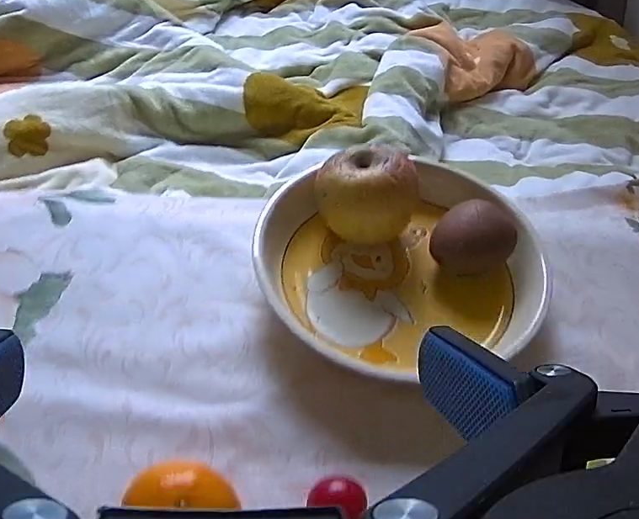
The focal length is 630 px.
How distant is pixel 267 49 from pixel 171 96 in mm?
261

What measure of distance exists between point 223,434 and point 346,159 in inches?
7.83

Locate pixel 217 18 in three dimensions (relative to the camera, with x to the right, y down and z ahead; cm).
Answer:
(-17.9, -43.7, 107.2)

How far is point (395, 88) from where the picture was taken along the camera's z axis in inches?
33.39

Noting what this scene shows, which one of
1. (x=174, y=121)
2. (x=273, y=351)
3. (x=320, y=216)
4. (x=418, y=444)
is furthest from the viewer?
(x=174, y=121)

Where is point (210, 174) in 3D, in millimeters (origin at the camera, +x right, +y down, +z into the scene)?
(-135, -106, 773)

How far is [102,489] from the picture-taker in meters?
0.309

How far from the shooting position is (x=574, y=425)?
9.3cm

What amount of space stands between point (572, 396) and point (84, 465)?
294mm

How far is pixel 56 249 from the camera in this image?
0.425m

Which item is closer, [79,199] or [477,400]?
[477,400]

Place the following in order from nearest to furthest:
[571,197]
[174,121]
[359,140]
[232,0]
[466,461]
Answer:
[466,461] < [571,197] < [359,140] < [174,121] < [232,0]

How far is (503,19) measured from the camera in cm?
113.6

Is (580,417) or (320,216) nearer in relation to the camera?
(580,417)

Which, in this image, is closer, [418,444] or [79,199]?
[418,444]

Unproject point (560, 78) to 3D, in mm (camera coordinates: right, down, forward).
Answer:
(423, -296, 993)

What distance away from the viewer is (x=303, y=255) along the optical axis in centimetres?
43.4

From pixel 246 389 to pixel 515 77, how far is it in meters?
0.814

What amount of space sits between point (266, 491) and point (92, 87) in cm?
66.9

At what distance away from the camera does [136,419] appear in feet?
1.122

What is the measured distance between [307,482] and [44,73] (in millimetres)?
803

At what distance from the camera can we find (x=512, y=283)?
42.6 cm

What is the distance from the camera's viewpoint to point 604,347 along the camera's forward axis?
40.4 centimetres
